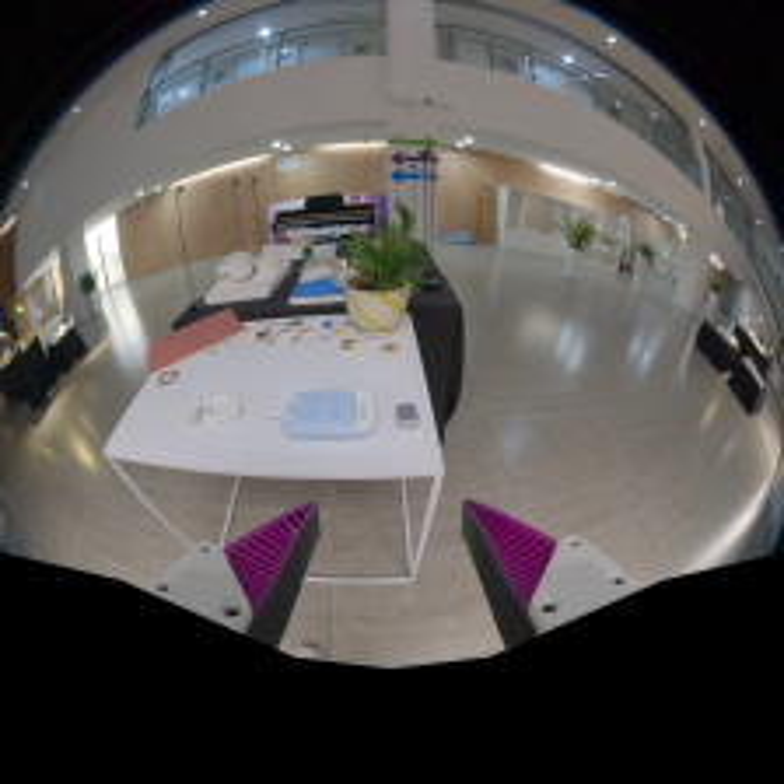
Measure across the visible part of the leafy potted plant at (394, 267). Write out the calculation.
Real size ≈ 19.2 cm
Opposite edges: (352, 270), (426, 265)
Apparent size = √((426 - 352)² + (270 - 265)²) = 74 px
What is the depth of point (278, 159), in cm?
413.6
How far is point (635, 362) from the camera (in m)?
2.33
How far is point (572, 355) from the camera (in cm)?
236.3
